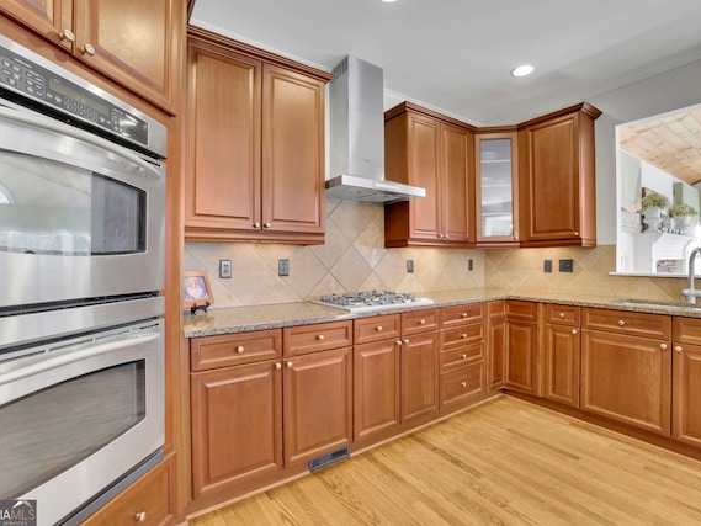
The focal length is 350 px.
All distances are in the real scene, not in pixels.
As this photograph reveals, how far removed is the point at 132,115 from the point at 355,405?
182 centimetres

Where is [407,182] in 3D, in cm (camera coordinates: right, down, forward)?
(46, -64, 280)

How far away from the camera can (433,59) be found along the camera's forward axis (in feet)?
8.36

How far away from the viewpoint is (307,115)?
2225 mm

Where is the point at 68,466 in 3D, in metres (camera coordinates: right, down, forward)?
(-0.76, 0.55, 0.95)

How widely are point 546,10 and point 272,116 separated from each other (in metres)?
1.71

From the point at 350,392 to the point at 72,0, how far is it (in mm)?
2025

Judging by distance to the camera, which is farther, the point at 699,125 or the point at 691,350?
the point at 699,125

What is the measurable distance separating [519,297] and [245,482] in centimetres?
244

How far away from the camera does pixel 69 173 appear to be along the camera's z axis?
3.09 ft

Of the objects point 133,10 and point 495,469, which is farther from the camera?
point 495,469

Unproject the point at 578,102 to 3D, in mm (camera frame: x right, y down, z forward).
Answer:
(2034, -1427, 3095)

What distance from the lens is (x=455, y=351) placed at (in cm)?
267

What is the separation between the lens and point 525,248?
3.25 m

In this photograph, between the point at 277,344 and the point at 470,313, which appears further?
the point at 470,313

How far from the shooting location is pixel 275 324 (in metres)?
1.80

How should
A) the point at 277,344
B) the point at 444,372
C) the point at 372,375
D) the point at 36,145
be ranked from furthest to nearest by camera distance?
the point at 444,372
the point at 372,375
the point at 277,344
the point at 36,145

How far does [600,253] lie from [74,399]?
3.56 meters

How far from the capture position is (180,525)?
1.51 meters

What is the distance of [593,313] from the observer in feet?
8.31

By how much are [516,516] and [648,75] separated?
324cm

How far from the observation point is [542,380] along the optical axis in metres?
2.82

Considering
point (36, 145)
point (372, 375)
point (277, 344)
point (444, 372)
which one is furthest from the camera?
point (444, 372)
